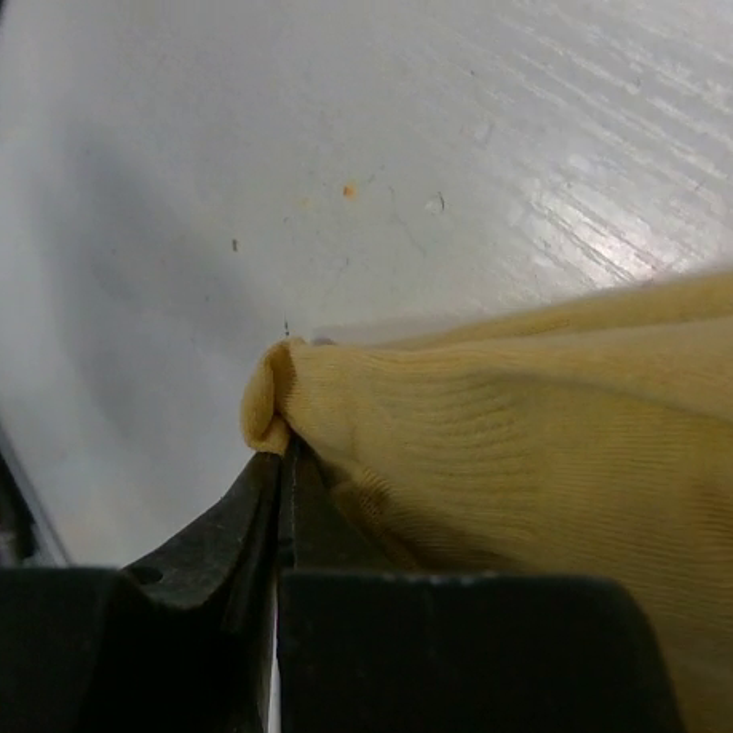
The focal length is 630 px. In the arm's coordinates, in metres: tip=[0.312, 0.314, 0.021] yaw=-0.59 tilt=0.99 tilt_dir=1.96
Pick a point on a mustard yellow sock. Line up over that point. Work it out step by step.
Mustard yellow sock: at (612, 435)
Where the gripper would land: (309, 449)
Offset right in the picture ≈ 0.074 m
Offset up in the picture ≈ 0.036 m
Picture right, in the arm's axes = (cos(yaw), sin(yaw)) = (cos(-0.59), sin(-0.59)) = (0.831, -0.556)
Picture up, in the arm's axes = (-sin(yaw), cos(yaw)) = (0.556, 0.831)
Move = offset right × picture right + offset up × picture up = 0.074 × (0.831, -0.556) + 0.036 × (0.556, 0.831) = (0.082, -0.011) m
Target = tip + move = (0.312, 0.314) + (0.082, -0.011) = (0.394, 0.303) m
Length of the move = √(0.082² + (-0.011)²) = 0.083 m
Lined up before moving (within 0.02 m)? 0.083 ≥ 0.02, so no
